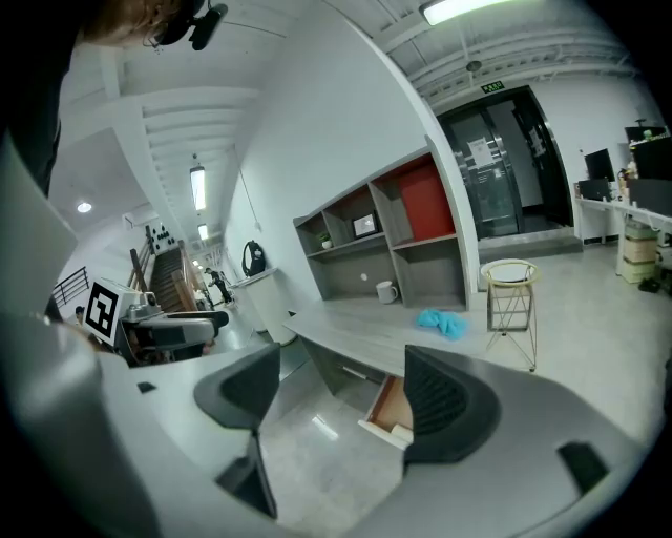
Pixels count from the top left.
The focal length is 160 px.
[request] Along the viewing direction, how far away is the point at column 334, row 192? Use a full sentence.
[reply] From the lens, the point at column 334, row 192 is about 87.0 centimetres away.
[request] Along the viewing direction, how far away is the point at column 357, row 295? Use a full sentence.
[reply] From the lens, the point at column 357, row 295 is about 101.4 centimetres away.
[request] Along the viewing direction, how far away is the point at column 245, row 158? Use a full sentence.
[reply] From the lens, the point at column 245, row 158 is about 152.1 centimetres away.
